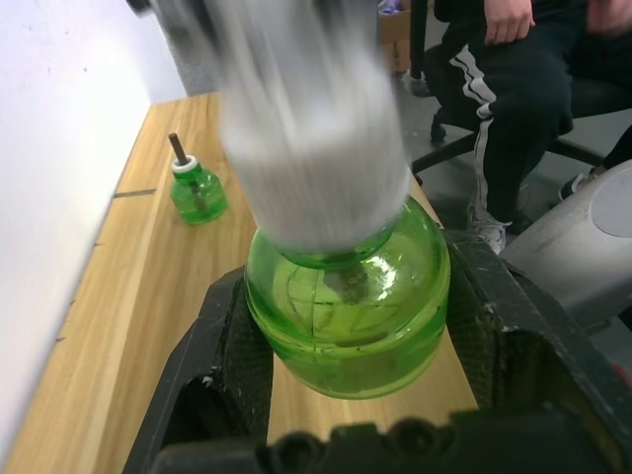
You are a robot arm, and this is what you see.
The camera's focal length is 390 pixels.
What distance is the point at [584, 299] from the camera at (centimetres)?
28.7 centimetres
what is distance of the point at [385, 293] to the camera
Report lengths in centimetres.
7.1 centimetres
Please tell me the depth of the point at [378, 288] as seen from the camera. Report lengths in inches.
2.8 inches
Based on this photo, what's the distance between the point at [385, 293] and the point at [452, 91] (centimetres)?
92.5 centimetres
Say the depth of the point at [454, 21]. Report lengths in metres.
0.862 metres
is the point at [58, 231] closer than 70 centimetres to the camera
Yes
